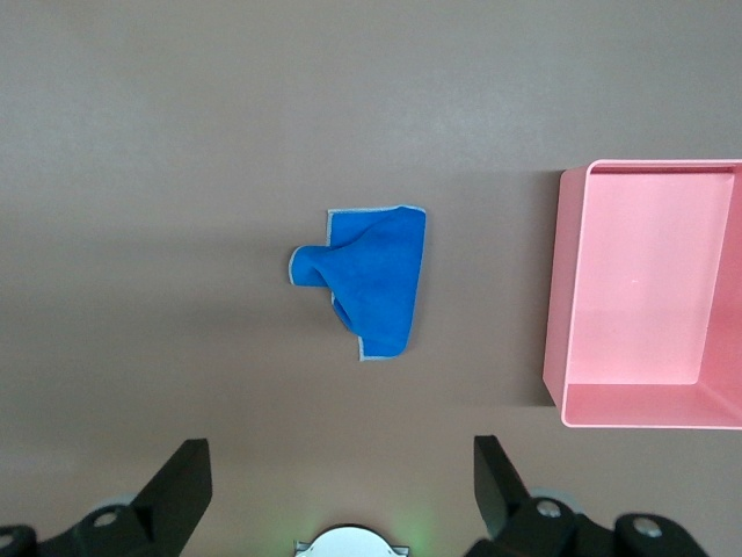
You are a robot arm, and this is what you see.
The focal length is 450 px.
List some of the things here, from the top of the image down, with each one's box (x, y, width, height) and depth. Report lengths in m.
pink plastic bin: [544, 160, 198, 269]; 0.625 m
blue cloth: [289, 205, 138, 156]; 0.577 m

